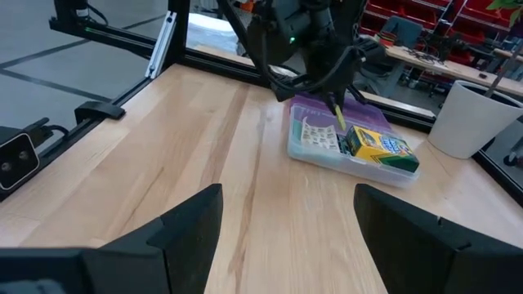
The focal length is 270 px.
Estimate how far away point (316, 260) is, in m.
0.277
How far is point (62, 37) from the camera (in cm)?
248.2
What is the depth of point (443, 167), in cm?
52.2
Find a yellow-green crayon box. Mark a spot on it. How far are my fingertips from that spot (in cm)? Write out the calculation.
Where the fingertips would meet: pixel (288, 193), depth ≈ 10.9 cm
Yellow-green crayon box: pixel (374, 147), depth ≈ 40.8 cm
Forward = object depth − fingertip depth = 40.8 − 10.9 = 29.9 cm
Right of the fingertips ≈ 16.2 cm
Down from the fingertips ≈ -2.0 cm
Total distance = √(forward² + right² + down²) = √(29.9² + 16.2² + (-2.0)²) = 34.1 cm
